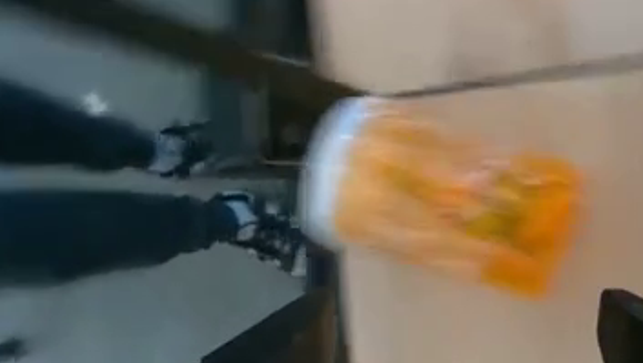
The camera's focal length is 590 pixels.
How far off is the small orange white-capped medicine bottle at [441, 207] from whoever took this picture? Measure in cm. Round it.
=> Roughly 14 cm
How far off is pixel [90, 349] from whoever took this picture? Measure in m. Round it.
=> Roughly 1.41 m
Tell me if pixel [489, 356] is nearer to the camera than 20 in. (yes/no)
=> Yes
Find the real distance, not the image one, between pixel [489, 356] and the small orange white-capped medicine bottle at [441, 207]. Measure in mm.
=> Roughly 64 mm
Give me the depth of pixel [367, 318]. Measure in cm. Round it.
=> Roughly 20 cm
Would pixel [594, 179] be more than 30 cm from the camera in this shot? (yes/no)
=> No
